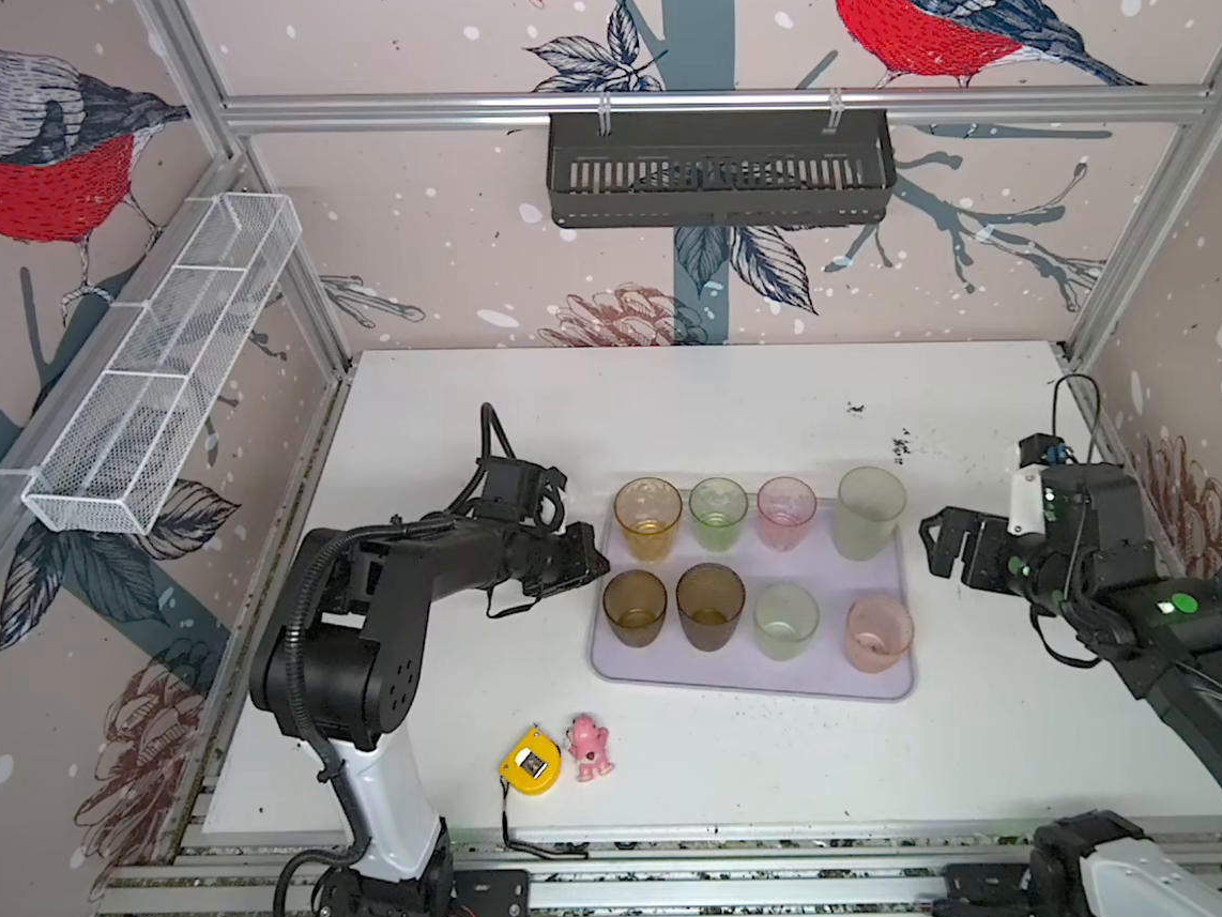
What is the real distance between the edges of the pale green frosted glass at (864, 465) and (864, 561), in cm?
13.8
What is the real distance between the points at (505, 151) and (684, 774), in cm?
78.6
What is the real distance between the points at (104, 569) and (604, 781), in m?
0.549
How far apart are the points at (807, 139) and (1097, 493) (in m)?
0.574
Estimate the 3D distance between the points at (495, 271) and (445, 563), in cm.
62.8
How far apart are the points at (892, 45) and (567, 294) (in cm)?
55.9
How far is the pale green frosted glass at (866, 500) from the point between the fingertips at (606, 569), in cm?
33.3
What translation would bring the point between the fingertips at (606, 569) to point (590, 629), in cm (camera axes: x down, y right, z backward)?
6.0, -1.4, 5.8
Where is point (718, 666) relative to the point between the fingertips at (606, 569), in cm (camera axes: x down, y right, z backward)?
9.7, 13.7, 7.8
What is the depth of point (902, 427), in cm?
113.4
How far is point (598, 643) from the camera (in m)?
0.916
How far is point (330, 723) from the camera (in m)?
0.502
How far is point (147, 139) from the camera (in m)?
0.850
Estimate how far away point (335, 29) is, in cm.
89.5
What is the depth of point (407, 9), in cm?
89.5
